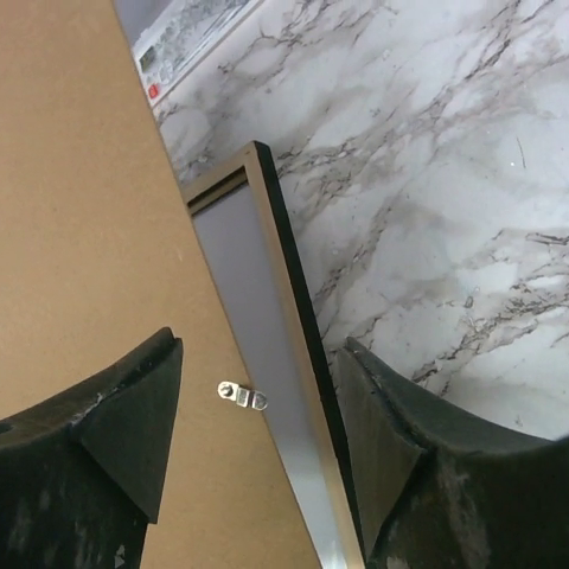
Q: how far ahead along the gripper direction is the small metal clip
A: around 0.4 inches
